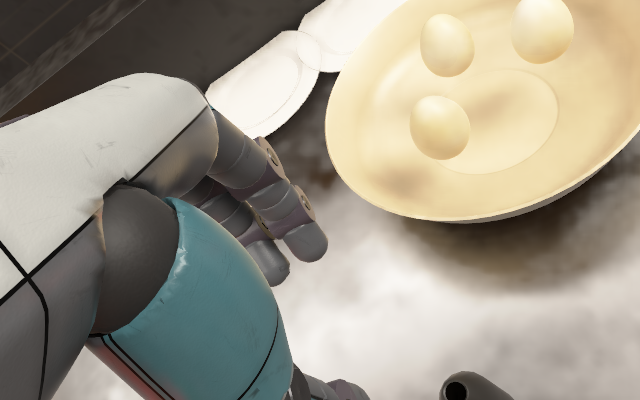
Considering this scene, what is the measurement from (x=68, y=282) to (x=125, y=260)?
1.3 centimetres

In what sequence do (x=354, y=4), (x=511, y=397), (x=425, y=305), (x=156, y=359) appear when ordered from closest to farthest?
1. (x=156, y=359)
2. (x=511, y=397)
3. (x=425, y=305)
4. (x=354, y=4)

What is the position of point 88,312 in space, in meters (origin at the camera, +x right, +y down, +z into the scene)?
(-0.039, 0.019, 0.083)

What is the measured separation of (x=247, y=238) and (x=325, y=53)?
0.63 metres

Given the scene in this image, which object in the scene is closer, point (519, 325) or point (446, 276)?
point (519, 325)

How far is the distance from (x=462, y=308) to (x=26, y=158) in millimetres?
476

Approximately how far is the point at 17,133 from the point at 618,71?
0.57 meters

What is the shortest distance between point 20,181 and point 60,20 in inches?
77.94

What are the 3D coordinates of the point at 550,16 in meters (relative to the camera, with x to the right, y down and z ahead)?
(0.222, -0.177, 0.468)

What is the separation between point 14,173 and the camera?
7.8cm

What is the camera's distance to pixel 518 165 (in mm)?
537

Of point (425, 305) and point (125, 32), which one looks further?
point (125, 32)

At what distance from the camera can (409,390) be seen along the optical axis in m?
0.48

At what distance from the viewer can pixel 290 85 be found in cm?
82.1

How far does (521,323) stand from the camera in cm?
46.3

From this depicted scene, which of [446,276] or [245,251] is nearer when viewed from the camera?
[245,251]

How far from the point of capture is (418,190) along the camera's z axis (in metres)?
0.57

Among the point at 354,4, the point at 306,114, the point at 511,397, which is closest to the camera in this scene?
the point at 511,397

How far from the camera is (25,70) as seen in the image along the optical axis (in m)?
0.92

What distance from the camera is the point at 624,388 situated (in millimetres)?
399

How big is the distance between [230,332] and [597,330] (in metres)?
0.43

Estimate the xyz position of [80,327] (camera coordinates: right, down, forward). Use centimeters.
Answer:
(-4.0, 2.1, 8.1)

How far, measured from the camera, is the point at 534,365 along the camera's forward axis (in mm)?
440
